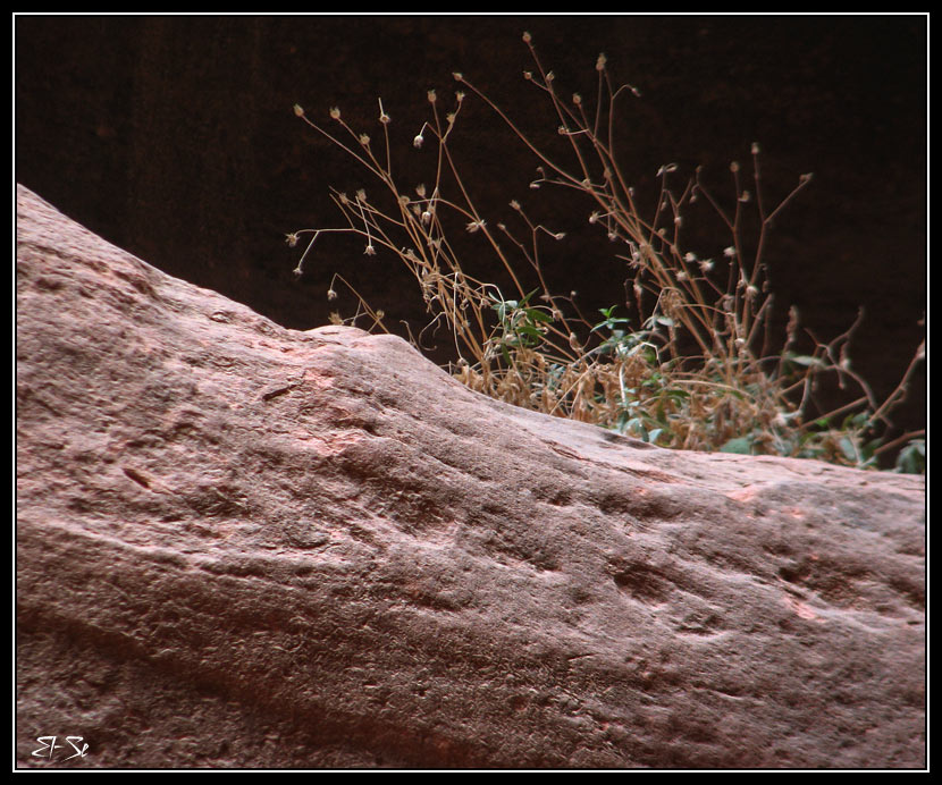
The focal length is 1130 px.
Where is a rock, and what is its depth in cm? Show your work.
Position in the image: (418, 562)
Edge pixels: (23, 473), (922, 670)
Apparent size = √((922 − 23)² + (670 − 473)²) = 920 px
Physical size ≈ 130.0 cm
Depth = focal length × physical size ÷ apparent size = 1130 × 130.0 ÷ 920 = 159.7 cm
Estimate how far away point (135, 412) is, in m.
1.539
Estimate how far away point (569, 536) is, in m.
1.703
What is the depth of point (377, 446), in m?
1.659
